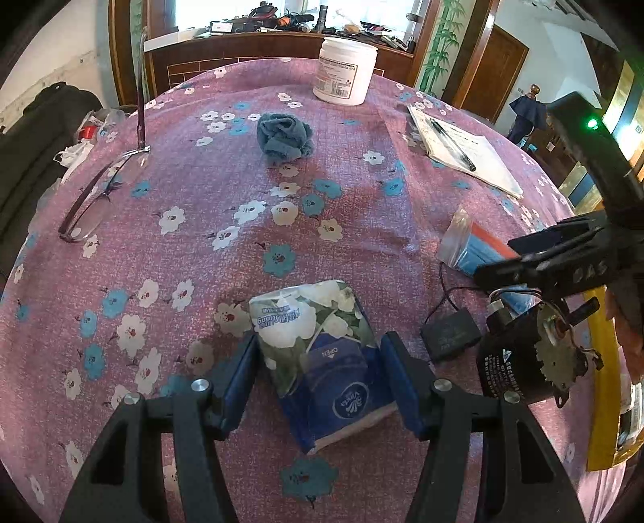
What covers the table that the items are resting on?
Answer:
A purple floral tablecloth
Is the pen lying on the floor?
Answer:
No, the pen is lying on the paper on the table.
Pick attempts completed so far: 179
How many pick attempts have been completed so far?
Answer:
So far, 179 pick attempts have been completed.
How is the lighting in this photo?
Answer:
Bright, even indoor light
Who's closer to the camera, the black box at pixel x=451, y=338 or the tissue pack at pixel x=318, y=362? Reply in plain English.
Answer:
The nearer one is the tissue pack.
